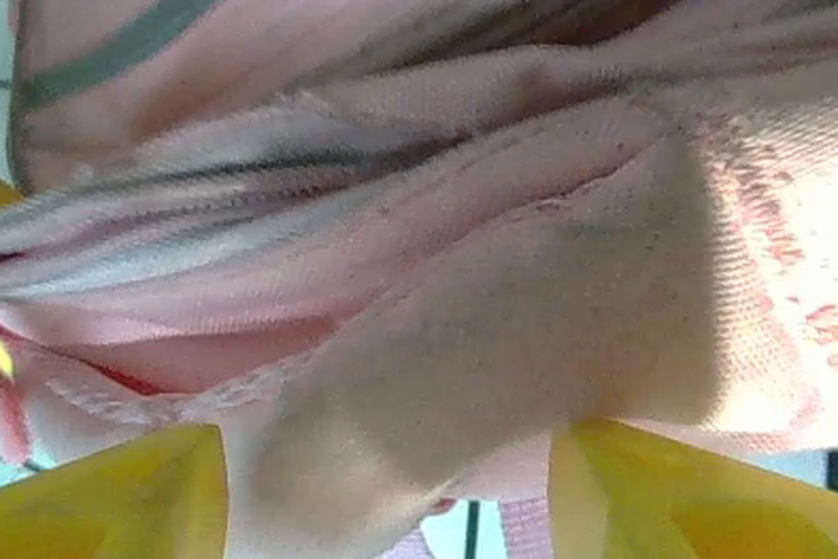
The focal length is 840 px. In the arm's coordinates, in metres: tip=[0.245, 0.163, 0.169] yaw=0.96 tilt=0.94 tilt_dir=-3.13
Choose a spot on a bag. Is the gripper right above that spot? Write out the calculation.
Bag: pixel (352, 230)
Where the gripper would land: (400, 462)
Offset right in the image ≈ -0.015 m
Offset up in the image ≈ 0.030 m
Image right, in the arm's axes = (cos(yaw), sin(yaw)) = (cos(0.96), sin(0.96)) = (0.574, 0.819)
Image up, in the arm's axes = (-sin(yaw), cos(yaw)) = (-0.819, 0.574)
Move = offset right * image right + offset up * image up = -0.015 * (0.574, 0.819) + 0.030 * (-0.819, 0.574) = (-0.033, 0.005) m
Target = tip + move = (0.245, 0.163) + (-0.033, 0.005) = (0.212, 0.168) m
Distance to move = sqrt((-0.033)^2 + 0.005^2) = 0.033 m
Lined up (within 0.02 m)? 0.033 >= 0.02, so no
